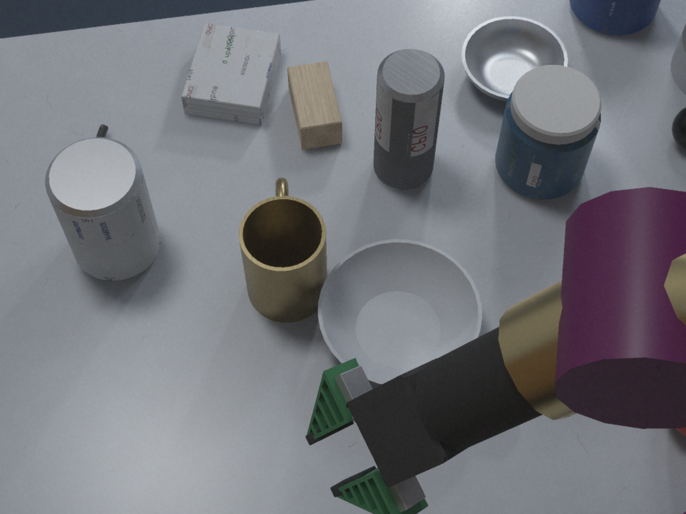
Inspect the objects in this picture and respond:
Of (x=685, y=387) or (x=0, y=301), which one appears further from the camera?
(x=0, y=301)

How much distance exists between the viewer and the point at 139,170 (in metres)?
0.851

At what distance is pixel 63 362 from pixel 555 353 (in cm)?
46.6

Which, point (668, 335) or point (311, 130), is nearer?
point (668, 335)

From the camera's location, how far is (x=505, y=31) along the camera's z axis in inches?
40.81

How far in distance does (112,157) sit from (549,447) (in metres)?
0.406

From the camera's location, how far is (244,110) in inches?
38.85

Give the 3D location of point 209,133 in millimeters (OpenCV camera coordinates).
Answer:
(-121, -112, 999)

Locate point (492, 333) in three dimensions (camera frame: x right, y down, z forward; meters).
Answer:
(0.083, 0.042, 0.611)

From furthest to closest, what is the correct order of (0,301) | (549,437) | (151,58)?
(151,58)
(0,301)
(549,437)

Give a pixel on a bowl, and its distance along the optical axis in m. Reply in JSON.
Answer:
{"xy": [397, 307], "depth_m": 0.909}

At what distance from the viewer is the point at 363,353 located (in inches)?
34.92

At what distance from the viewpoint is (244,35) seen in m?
1.020

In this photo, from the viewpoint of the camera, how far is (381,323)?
0.902m

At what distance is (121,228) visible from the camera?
857mm

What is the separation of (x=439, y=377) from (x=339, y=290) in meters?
0.283

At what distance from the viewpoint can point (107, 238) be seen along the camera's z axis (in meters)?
0.861

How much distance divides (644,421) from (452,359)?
11.0cm
